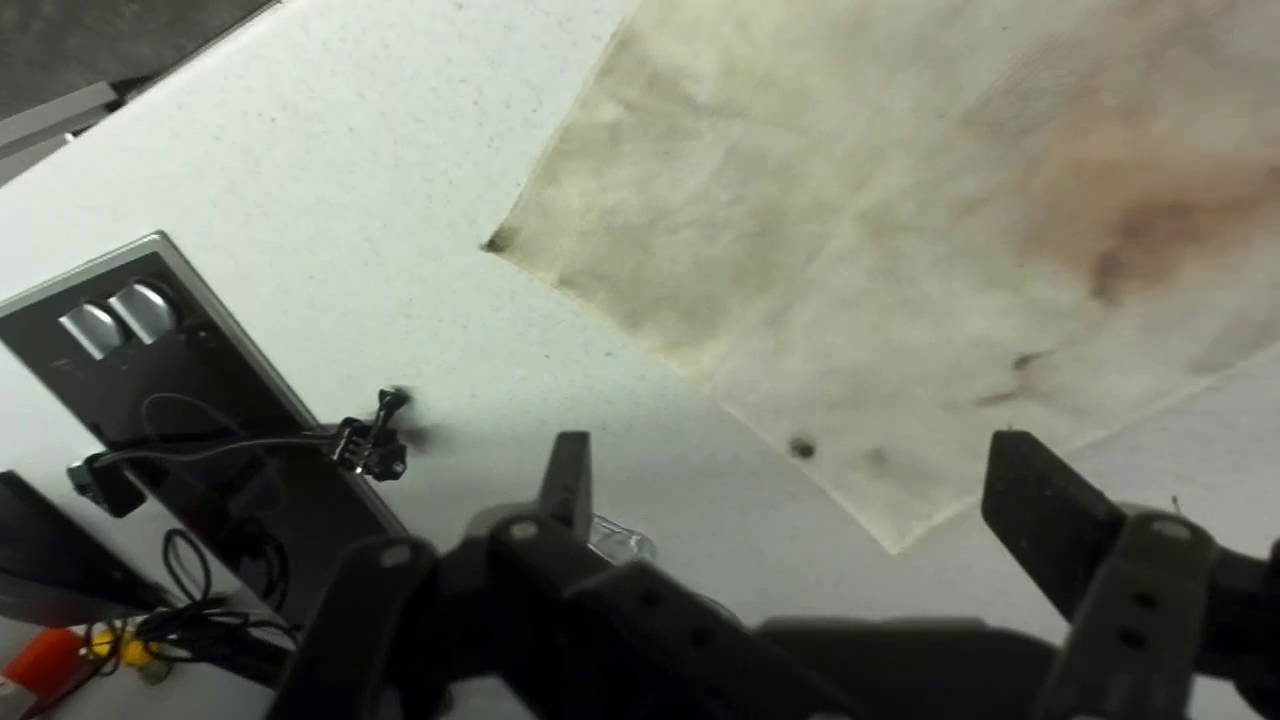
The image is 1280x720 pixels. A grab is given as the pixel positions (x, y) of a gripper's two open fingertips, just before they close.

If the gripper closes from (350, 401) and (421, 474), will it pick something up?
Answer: Yes

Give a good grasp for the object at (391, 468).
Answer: [[338, 402], [425, 470]]

